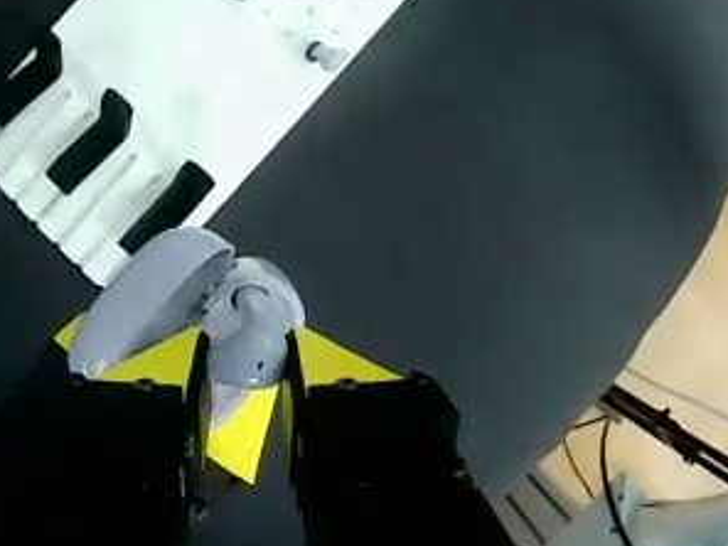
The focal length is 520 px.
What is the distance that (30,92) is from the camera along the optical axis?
0.25 meters

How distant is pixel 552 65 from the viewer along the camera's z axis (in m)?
0.34

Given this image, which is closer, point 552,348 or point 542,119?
point 542,119

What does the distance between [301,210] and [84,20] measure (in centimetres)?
18.4

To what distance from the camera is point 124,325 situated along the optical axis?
0.10 meters

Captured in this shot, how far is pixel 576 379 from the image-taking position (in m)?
0.40

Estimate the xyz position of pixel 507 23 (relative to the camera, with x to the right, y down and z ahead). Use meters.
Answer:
(0.108, -0.168, 0.329)

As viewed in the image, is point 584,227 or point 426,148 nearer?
point 426,148

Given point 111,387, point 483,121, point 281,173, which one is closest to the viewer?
point 111,387

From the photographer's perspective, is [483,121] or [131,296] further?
[483,121]

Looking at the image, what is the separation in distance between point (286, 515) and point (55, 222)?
0.889 feet

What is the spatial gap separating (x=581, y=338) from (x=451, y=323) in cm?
12.1

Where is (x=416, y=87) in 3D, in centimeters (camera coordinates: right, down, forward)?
(3.7, -11.8, 32.3)

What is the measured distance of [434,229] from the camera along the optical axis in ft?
1.13

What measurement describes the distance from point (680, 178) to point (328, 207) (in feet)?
1.02

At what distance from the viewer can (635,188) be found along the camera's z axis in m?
0.38

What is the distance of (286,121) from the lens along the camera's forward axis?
0.30m

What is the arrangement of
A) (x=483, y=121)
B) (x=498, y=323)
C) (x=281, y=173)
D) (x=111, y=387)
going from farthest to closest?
1. (x=498, y=323)
2. (x=483, y=121)
3. (x=281, y=173)
4. (x=111, y=387)

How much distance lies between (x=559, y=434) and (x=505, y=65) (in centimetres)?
30.0

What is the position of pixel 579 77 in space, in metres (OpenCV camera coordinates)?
(0.168, -0.135, 0.350)

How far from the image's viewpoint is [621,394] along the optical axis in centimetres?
100.9

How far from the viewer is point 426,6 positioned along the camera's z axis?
1.027ft

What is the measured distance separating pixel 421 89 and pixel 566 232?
0.15 metres
